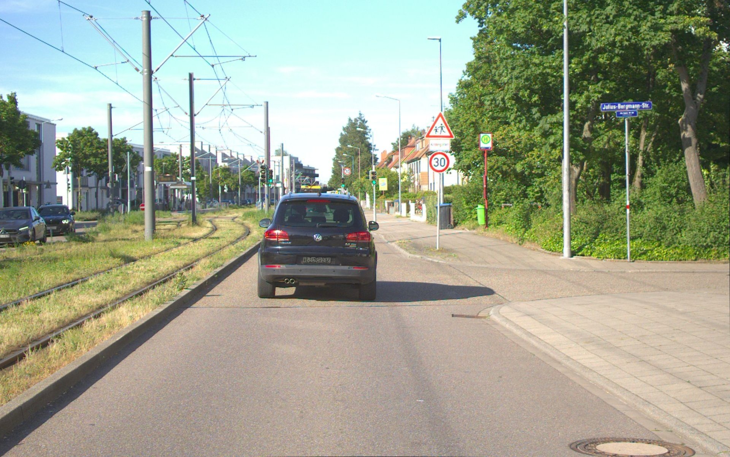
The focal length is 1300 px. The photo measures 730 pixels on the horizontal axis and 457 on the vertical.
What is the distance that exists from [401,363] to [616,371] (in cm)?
207

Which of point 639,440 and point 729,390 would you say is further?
point 729,390

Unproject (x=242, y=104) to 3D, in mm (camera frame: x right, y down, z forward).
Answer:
(-5643, -5535, 60937)

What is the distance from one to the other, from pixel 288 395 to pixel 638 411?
108 inches

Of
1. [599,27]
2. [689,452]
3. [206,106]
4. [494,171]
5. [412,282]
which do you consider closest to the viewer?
[689,452]

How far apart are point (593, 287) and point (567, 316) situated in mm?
6681

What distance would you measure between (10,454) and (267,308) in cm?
1090

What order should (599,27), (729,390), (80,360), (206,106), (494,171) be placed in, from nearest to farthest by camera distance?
(729,390) < (80,360) < (599,27) < (494,171) < (206,106)

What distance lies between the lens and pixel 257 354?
1311cm

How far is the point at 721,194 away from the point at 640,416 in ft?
75.0

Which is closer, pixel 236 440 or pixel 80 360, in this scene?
pixel 236 440

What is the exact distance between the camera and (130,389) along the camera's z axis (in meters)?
10.6

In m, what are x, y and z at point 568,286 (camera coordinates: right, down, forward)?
(3.78, 1.15, 23.94)

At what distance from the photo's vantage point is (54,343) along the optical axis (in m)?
13.8

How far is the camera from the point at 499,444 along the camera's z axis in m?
8.52

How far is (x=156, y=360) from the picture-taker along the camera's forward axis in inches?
492

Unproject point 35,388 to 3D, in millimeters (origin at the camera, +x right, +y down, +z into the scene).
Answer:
(-2575, 1285, 10265)

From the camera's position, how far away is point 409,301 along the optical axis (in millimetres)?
20484

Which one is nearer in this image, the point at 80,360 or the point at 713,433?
the point at 713,433

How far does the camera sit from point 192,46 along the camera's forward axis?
4043 cm

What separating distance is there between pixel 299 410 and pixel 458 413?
1.19 m

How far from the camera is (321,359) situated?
12.9 m

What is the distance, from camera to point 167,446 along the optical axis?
819 centimetres
